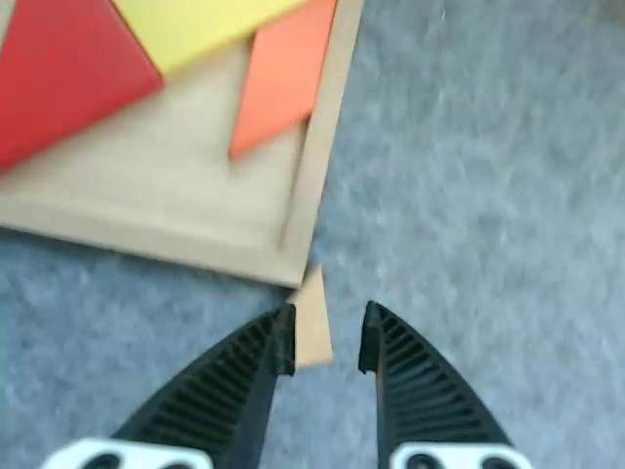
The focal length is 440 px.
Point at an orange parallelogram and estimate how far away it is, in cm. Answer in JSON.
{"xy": [284, 79], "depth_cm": 16.1}
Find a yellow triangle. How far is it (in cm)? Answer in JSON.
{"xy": [196, 23], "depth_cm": 15.5}
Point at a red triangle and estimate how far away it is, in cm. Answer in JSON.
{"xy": [59, 68], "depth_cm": 14.5}
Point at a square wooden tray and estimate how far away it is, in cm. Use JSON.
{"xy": [167, 239], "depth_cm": 15.3}
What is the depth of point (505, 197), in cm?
18.2
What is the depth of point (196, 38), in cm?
15.4
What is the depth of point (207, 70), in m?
0.163
